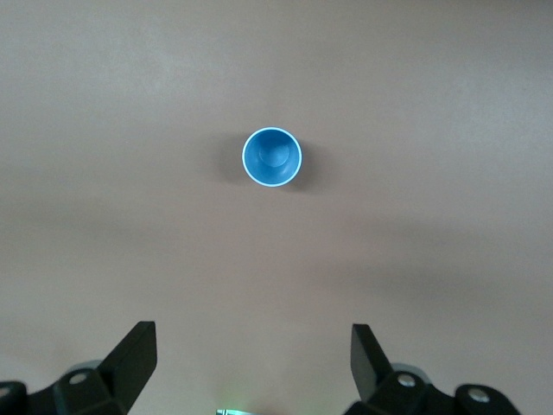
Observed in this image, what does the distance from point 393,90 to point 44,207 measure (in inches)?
24.34

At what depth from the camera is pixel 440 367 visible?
2.046 feet

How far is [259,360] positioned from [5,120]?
609 millimetres

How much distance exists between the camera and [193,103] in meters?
0.529

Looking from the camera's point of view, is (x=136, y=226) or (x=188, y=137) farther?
(x=136, y=226)

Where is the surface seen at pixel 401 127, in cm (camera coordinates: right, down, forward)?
(19.3, -12.8, 52.4)

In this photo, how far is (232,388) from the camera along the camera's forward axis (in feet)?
2.149

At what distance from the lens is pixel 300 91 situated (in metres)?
0.518

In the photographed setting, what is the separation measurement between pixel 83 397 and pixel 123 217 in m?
0.530

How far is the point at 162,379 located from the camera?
657 millimetres

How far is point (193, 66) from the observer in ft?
1.692

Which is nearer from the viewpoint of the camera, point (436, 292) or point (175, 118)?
point (175, 118)

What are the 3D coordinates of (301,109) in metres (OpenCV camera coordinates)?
(0.037, -0.156, 0.524)

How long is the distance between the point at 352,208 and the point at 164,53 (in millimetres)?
387

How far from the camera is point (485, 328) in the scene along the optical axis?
0.601 metres

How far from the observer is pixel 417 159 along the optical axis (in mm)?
535

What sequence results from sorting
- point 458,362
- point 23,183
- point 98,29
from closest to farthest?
point 98,29, point 23,183, point 458,362

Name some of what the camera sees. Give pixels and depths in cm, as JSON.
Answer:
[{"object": "cup", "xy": [271, 157], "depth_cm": 54.6}]
